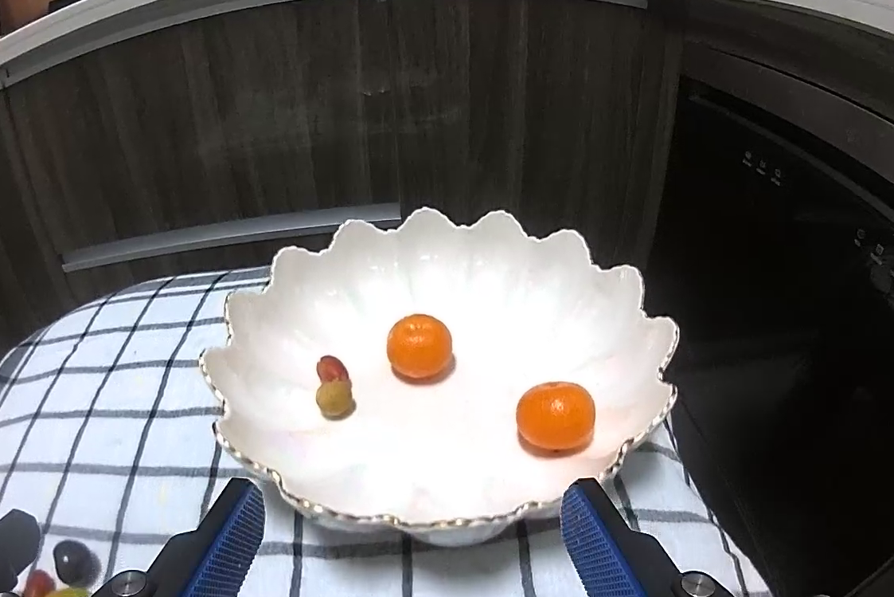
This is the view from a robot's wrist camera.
the mandarin at (x=554, y=414) - width (m)	0.05
depth of the white scalloped bowl at (x=426, y=461) (m)	0.28
